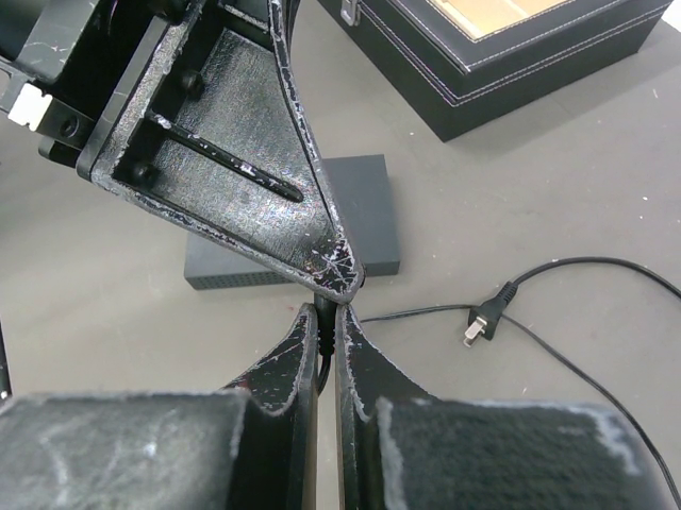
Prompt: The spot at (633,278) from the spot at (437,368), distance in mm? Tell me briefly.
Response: I'd say 170 mm.

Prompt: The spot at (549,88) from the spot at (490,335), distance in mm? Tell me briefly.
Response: I'd say 257 mm.

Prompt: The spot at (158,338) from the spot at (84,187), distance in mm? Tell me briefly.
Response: I'd say 169 mm.

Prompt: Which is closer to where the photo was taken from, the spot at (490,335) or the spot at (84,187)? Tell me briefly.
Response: The spot at (490,335) is in front.

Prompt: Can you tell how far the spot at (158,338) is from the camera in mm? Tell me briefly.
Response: Roughly 307 mm from the viewpoint.

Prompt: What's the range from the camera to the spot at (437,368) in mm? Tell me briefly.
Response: 291 mm or so.

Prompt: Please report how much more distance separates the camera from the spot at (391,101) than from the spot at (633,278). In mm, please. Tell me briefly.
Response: Roughly 90 mm farther from the camera.

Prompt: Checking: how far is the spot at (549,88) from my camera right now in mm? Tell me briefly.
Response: It's roughly 394 mm from the lens.

